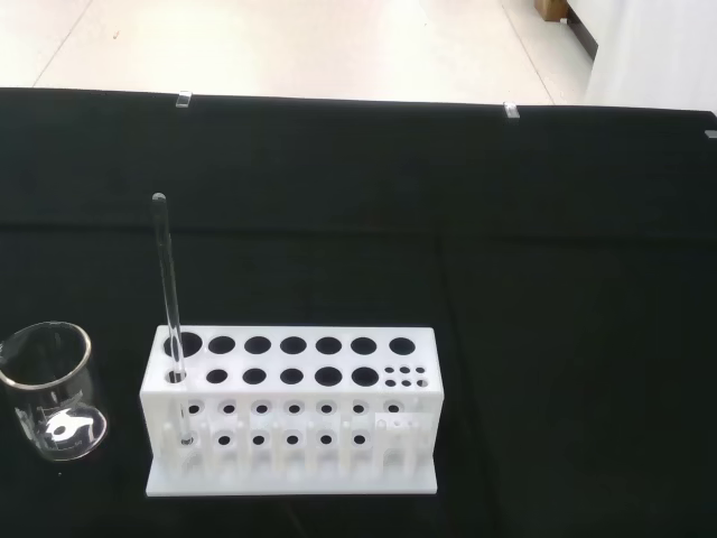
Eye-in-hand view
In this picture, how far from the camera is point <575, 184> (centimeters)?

Maybe 91.6cm.

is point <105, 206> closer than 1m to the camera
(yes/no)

yes

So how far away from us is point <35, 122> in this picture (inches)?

It's roughly 37.2in from the lens.

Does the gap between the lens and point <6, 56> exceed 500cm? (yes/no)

no

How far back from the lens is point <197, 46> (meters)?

Roughly 2.995m from the viewpoint.

